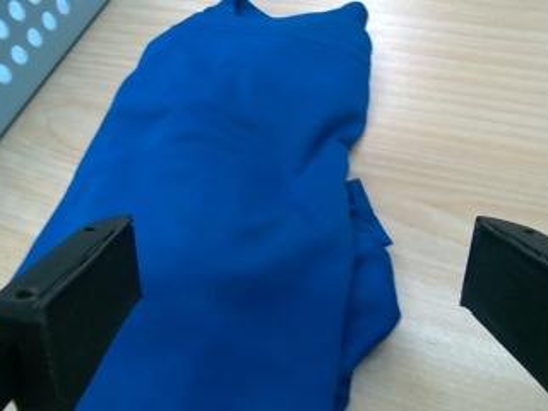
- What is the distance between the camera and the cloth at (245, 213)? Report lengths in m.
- 0.132 metres.
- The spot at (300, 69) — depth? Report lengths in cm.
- 17.6 centimetres.
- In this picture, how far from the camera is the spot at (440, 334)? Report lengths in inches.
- 5.3 inches.
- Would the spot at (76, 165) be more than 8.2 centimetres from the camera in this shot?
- Yes.
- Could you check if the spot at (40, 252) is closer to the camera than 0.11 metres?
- No.
